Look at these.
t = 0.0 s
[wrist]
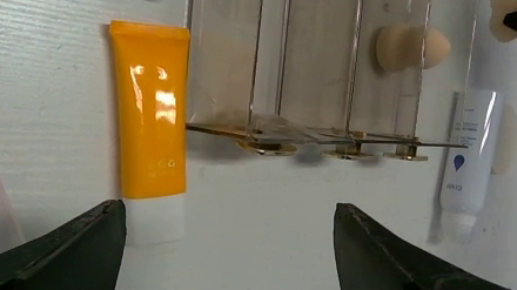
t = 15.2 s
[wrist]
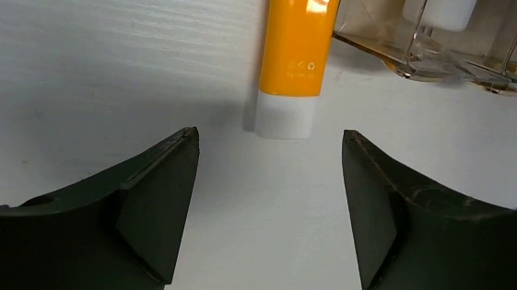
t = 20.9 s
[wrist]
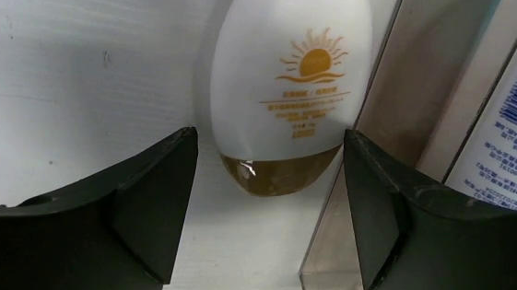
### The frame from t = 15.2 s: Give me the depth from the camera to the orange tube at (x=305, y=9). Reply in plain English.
About 181 mm from the camera.

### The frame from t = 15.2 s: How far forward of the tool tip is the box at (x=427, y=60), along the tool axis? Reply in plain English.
44 mm in the pointing direction.

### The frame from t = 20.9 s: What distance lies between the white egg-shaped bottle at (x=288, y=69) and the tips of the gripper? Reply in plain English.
The fingertips are 37 mm from the white egg-shaped bottle at (x=288, y=69).

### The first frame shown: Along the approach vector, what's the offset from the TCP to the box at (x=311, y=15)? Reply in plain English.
I'd say 207 mm.

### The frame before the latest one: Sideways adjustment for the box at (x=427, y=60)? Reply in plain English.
That's 76 mm right.

